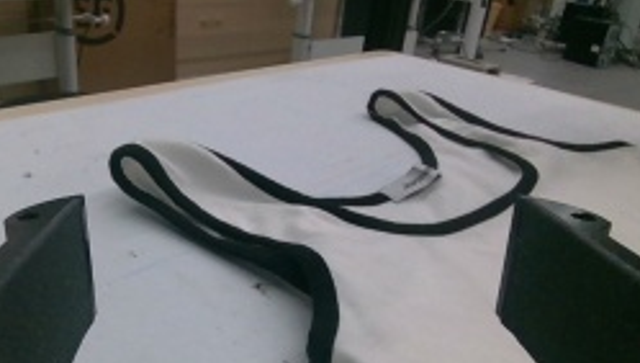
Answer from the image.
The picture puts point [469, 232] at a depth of 1 foot.
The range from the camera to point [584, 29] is 13 feet.
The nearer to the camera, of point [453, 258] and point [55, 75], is point [453, 258].
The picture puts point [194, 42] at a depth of 7 feet.
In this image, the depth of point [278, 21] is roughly 8 feet.
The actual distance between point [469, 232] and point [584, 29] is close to 13 feet.
